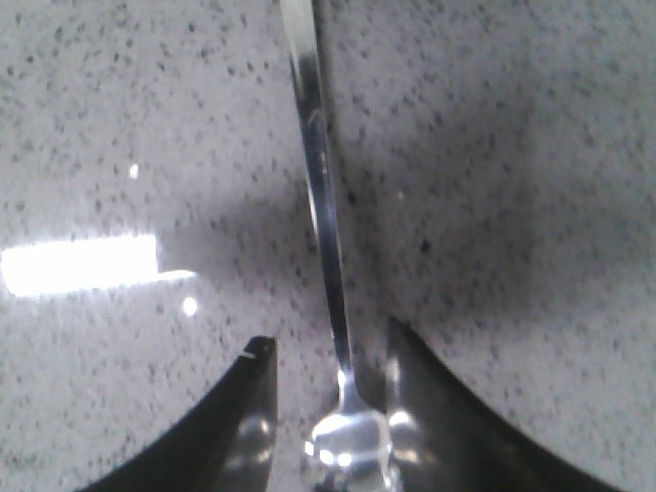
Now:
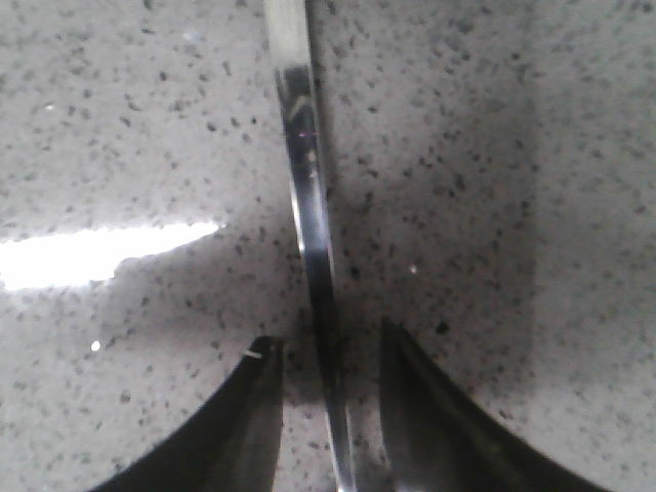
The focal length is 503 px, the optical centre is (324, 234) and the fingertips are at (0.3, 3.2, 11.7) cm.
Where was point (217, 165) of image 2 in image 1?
[236, 104]
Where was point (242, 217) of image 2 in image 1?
[257, 150]
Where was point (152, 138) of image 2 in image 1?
[182, 81]
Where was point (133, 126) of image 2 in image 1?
[167, 70]
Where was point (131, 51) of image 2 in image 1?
[165, 7]
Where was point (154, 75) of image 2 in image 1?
[184, 26]
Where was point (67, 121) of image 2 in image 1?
[113, 66]
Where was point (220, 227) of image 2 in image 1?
[239, 158]
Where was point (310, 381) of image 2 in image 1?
[315, 296]
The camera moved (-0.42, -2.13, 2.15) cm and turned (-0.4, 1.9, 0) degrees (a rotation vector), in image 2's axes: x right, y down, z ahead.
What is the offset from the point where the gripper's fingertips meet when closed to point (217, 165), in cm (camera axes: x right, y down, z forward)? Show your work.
Match in image 1: (236, 104)
Lens distortion: small
With the camera's turn undone = (236, 104) rotated by (0.4, -1.9, 0) degrees = (219, 99)
Shift in y = 99 - 165 = -66 px
Pixels from centre = 99 - 234 = -135 px
Depth = (focal length * move down - pixels from centre * move ahead) / shift = (503 * (-2.13) - (-135) * 2.15) / (-66) = (-1071.39 - (-290.25)) / (-66) = -781.14 / (-66) = 11.8 cm
Right of the camera = (x - centre x) * depth / focal length = (217 - 324) * 11.8 / 503 = -2.5 cm
Down from the camera = (y - centre y) * depth / focal length = (165 - 234) * 11.8 / 503 = -1.6 cm
Offset = (right, down, depth) - fingertips = (-2.5, -1.6, 11.8) - (0.3, 3.2, 11.7) = (-2.8, -4.8, 0.1) cm
Would closing now pinch that exact spot? no
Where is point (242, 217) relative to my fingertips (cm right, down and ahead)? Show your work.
Match in image 1: (257, 150)
Lens distortion: small
With the camera's turn undone = (257, 150) rotated by (0.4, -1.9, 0) degrees = (240, 146)
Shift in y = 146 - 217 = -71 px
Pixels from centre = 146 - 234 = -88 px
Depth = (focal length * move down - pixels from centre * move ahead) / shift = (503 * (-2.13) - (-88) * 2.15) / (-71) = (-1071.39 - (-189.2)) / (-71) = -882.19 / (-71) = 12.4 cm
Right of the camera = (x - centre x) * depth / focal length = (242 - 324) * 12.4 / 503 = -2.0 cm
Down from the camera = (y - centre y) * depth / focal length = (217 - 234) * 12.4 / 503 = -0.4 cm
Offset = (right, down, depth) - fingertips = (-2.0, -0.4, 12.4) - (0.3, 3.2, 11.7) = (-2.3, -3.6, 0.7) cm
Would closing now pinch that exact spot? no
